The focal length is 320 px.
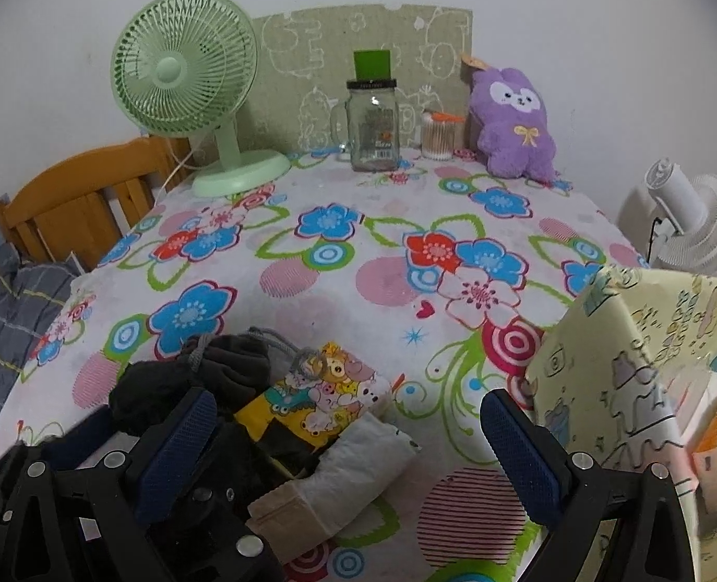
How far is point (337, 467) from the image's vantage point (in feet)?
0.436

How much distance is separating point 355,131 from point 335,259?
0.776 feet

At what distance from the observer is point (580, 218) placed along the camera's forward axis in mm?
341

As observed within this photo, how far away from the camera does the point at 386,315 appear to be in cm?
23.5

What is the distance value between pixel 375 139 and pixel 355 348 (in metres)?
0.325

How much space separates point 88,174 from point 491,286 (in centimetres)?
85.6

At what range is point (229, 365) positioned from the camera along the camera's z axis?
0.169 m

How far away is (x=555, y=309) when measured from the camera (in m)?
0.227

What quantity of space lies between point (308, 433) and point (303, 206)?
0.296m

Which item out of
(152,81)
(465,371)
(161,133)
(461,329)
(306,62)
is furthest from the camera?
(306,62)

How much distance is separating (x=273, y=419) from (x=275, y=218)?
264 mm

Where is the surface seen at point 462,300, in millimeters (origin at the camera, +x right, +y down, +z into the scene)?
(81, 7, 242)

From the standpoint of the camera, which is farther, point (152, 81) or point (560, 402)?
point (152, 81)

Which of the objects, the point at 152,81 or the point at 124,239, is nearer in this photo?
the point at 152,81

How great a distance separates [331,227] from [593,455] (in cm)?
30.6

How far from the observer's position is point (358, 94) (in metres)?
0.384

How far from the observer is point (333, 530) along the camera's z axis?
0.386ft

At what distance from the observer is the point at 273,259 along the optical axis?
0.976 feet

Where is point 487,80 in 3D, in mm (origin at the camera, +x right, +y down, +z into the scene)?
(214, -345, 414)

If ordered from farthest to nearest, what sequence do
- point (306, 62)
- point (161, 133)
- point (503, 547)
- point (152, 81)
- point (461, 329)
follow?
point (306, 62), point (161, 133), point (152, 81), point (461, 329), point (503, 547)

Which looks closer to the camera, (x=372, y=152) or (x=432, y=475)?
(x=432, y=475)

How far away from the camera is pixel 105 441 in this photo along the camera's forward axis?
117 millimetres

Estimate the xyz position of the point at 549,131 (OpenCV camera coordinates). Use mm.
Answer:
(380, -318, 500)
